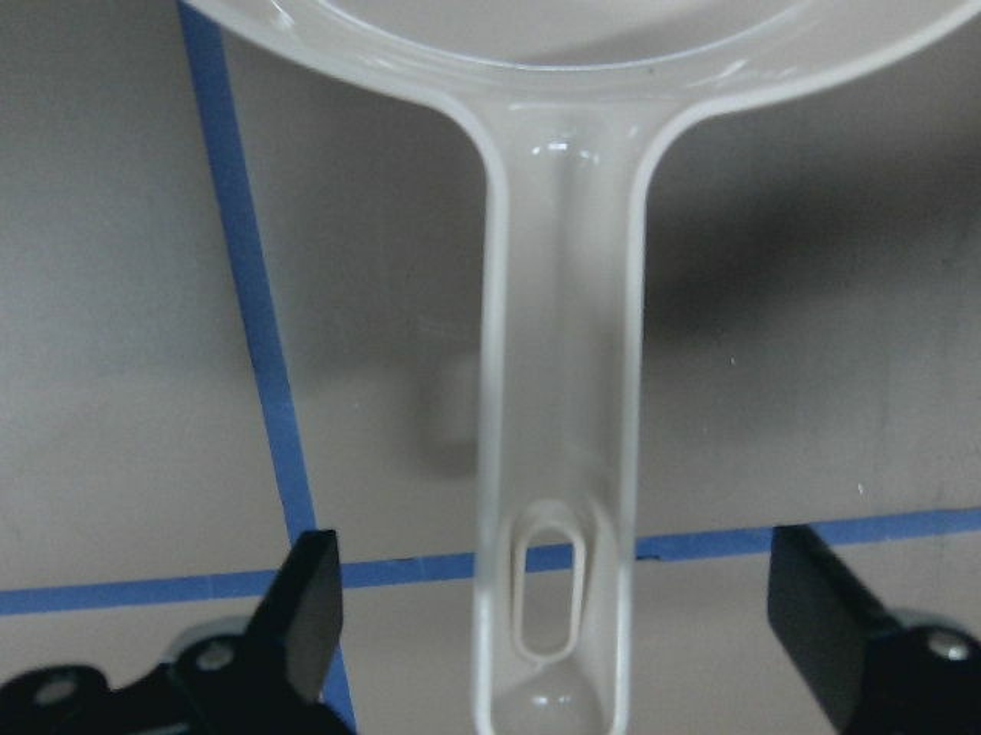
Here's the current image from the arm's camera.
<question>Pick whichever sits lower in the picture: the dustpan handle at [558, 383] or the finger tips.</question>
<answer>The finger tips</answer>
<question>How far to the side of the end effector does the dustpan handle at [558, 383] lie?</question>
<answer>Right by 0.001 meters</answer>
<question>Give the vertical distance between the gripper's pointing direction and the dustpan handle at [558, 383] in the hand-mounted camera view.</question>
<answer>Up by 0.033 meters</answer>
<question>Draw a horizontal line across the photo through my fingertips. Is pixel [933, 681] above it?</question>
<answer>No</answer>
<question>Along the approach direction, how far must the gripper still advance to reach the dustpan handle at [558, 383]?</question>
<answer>0.011 meters</answer>
